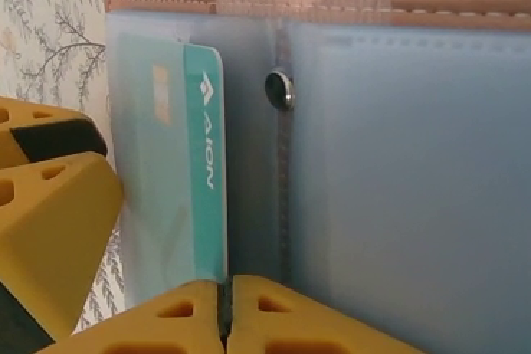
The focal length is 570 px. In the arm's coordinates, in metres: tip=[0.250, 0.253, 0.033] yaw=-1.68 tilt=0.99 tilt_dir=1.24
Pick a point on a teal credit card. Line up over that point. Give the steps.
Teal credit card: pixel (166, 82)
Spot straight below the gripper: (271, 290)
Error right in the picture ≈ -0.029 m
Error up in the picture ≈ 0.032 m
Picture right, in the arm's axes = (cos(yaw), sin(yaw)) = (cos(-1.68), sin(-1.68)) = (-0.109, -0.994)
Picture up, in the arm's axes = (-sin(yaw), cos(yaw)) = (0.994, -0.109)
Move = error right × picture right + error up × picture up = -0.029 × (-0.109, -0.994) + 0.032 × (0.994, -0.109) = (0.035, 0.025) m
Goal = tip + move = (0.250, 0.253) + (0.035, 0.025) = (0.285, 0.278) m
Distance to move = √(0.035² + 0.025²) = 0.043 m
Lined up already (within 0.02 m)? 0.043 ≥ 0.02, so no
